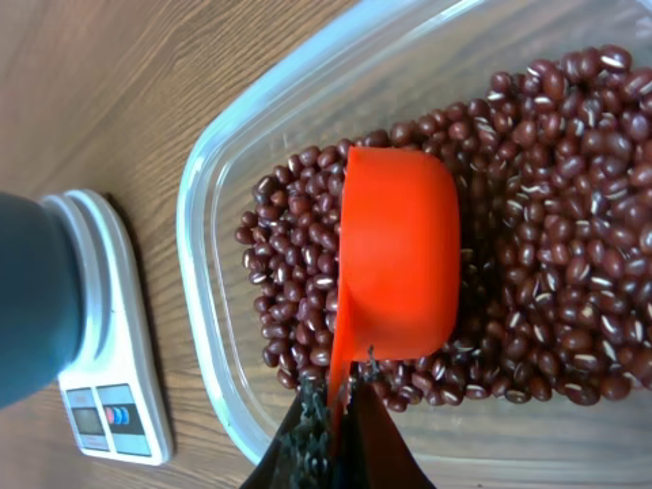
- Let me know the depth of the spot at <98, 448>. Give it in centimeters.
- Looks like 38.3cm.
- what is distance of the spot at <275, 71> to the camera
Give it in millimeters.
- Close to 120mm.
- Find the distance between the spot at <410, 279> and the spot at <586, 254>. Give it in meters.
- Close to 0.047m.
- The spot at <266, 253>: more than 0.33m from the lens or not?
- No
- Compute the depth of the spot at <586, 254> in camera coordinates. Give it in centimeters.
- 11.1cm from the camera.
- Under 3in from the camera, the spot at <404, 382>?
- No
